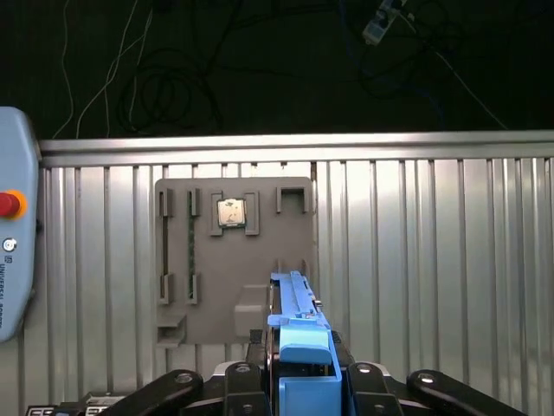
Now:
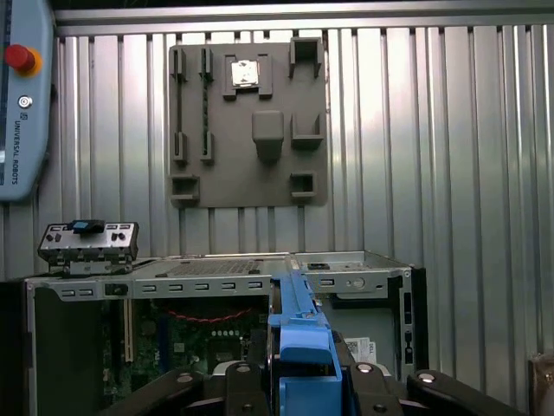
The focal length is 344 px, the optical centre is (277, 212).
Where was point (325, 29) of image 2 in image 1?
[314, 161]
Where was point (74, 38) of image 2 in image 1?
[60, 169]
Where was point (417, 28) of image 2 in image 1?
[407, 160]
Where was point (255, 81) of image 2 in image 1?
[242, 220]
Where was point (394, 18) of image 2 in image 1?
[383, 151]
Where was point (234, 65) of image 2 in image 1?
[220, 204]
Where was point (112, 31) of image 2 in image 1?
[99, 162]
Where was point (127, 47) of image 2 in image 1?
[113, 178]
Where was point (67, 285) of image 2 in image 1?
out of view
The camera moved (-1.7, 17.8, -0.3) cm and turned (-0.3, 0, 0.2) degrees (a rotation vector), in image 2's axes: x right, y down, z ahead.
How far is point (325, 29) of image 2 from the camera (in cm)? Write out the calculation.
In image 1: (314, 161)
Lens distortion: small
Without the rotation = (314, 161) rotated by (0.3, 0, -0.2) degrees = (314, 159)
Shift in y = 159 − 29 = 130 px
Pixels from centre = 159 − 212 = -53 px
Depth = (focal length × move down − pixels from centre × move ahead) ÷ shift = (344 × 17.8 − (-53) × (-0.3)) ÷ 130 = (6123.2 − 15.9) ÷ 130 = 6107.3 ÷ 130 = 47.0 cm
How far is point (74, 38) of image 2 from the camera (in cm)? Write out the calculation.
In image 1: (60, 169)
Lens distortion: small
Without the rotation = (60, 169) rotated by (0.3, 0, -0.2) degrees = (60, 168)
Shift in y = 168 − 38 = 130 px
Pixels from centre = 168 − 212 = -44 px
Depth = (focal length × move down − pixels from centre × move ahead) ÷ shift = (344 × 17.8 − (-44) × (-0.3)) ÷ 130 = (6123.2 − 13.2) ÷ 130 = 6110 ÷ 130 = 47.0 cm
